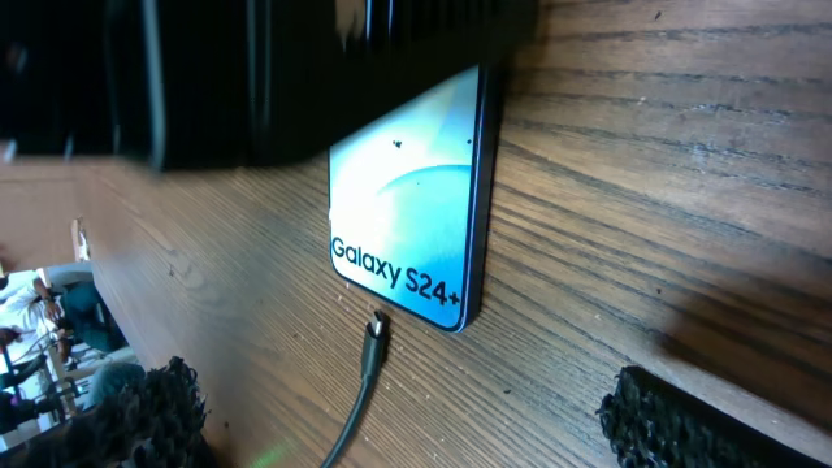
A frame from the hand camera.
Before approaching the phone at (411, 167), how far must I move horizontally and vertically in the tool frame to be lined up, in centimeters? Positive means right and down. -0.1, -3.1
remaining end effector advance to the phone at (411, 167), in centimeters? 6.8
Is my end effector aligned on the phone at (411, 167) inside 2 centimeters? No
